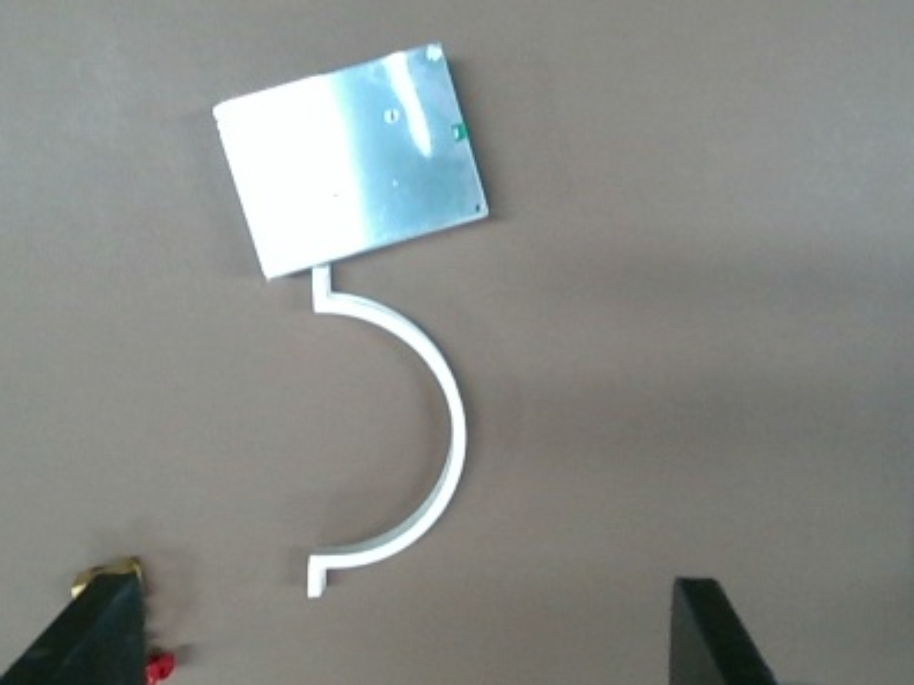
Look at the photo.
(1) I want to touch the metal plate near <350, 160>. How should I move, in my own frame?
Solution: I'd say 5.2 centimetres to the left, 10.3 centimetres up and 34.1 centimetres forward.
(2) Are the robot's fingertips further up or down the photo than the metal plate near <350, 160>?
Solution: The robot's fingertips are further down in the photo.
